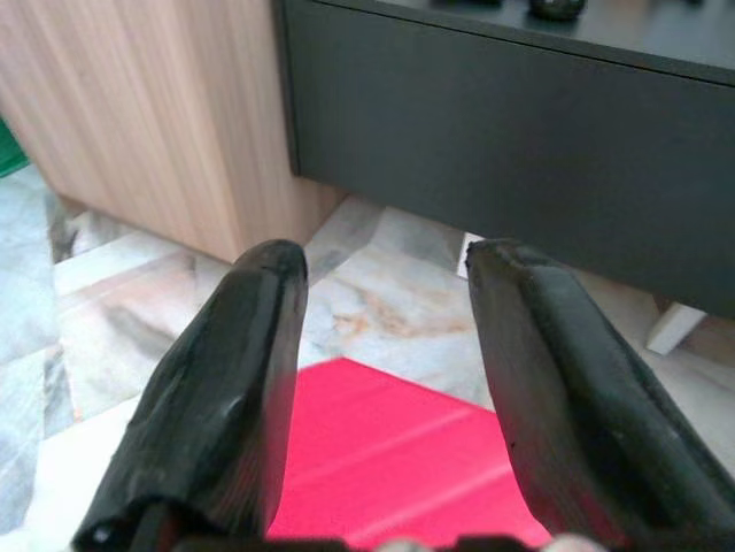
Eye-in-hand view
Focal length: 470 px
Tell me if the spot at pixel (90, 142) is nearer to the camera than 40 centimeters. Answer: no
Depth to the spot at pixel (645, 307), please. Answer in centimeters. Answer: It's about 95.3 centimeters away.
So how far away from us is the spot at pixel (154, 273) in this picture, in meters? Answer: The camera is 0.998 meters from the spot at pixel (154, 273).
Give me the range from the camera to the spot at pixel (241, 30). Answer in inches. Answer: Maybe 25.6 inches.
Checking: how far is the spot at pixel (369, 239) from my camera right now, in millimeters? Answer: It's roughly 1076 millimeters from the lens.
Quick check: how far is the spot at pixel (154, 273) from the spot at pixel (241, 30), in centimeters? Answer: roughly 56.5 centimeters
